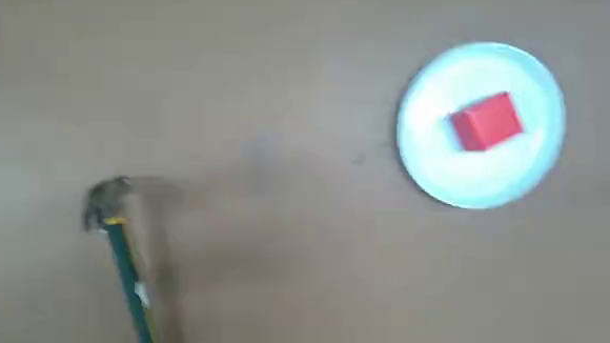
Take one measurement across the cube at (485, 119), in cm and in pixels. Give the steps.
Physical span ≈ 5.1 cm
Edges: (478, 102), (497, 146)
Span in pixels = √((497 - 478)² + (146 - 102)²) = 48 px
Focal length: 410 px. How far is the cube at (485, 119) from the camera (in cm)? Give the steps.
Depth = focal length · physical span / span in pixels = 410 · 5.1 / 48 = 43.6 cm
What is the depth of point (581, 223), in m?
0.495
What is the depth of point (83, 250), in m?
0.522
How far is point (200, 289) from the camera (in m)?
0.526
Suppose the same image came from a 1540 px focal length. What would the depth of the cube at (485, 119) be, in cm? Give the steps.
Depth = focal length · physical span / span in pixels = 1540 · 5.1 / 48 = 163.6 cm
